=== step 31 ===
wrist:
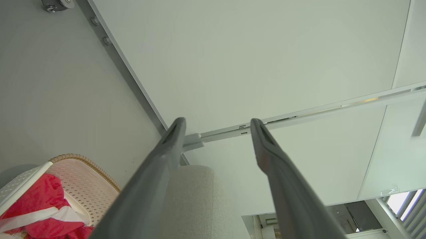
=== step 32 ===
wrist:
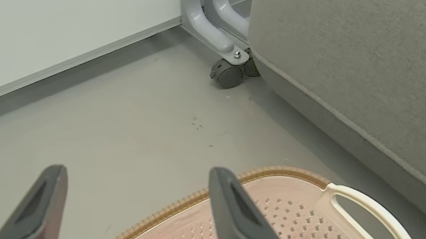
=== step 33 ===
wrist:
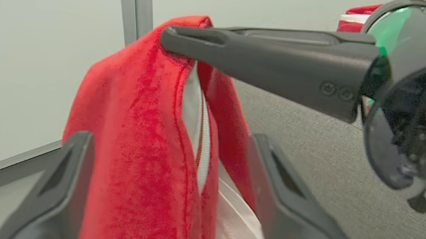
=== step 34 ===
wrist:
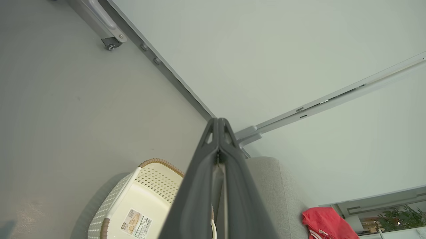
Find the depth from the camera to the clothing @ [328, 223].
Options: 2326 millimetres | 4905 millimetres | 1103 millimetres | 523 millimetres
523 millimetres
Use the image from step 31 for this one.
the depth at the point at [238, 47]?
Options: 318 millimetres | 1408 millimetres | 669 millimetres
669 millimetres
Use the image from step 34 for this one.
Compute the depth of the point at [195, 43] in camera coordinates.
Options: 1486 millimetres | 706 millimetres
706 millimetres
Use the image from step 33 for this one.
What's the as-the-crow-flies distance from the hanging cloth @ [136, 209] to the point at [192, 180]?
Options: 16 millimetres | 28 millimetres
28 millimetres
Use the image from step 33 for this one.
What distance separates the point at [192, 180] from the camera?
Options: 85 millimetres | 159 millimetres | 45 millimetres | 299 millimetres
159 millimetres
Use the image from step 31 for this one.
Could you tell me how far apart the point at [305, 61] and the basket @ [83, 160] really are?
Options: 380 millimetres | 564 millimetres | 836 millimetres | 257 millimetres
836 millimetres
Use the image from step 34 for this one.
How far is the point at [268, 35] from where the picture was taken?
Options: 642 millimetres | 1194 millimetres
642 millimetres
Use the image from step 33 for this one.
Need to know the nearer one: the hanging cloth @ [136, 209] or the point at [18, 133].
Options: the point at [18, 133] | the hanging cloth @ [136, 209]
the hanging cloth @ [136, 209]
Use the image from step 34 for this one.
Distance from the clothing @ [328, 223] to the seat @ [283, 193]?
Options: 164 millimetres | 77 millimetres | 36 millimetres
164 millimetres
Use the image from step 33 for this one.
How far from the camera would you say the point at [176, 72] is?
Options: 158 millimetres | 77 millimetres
158 millimetres
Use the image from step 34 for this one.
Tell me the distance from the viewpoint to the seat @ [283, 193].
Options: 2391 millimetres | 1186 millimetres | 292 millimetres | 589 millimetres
589 millimetres
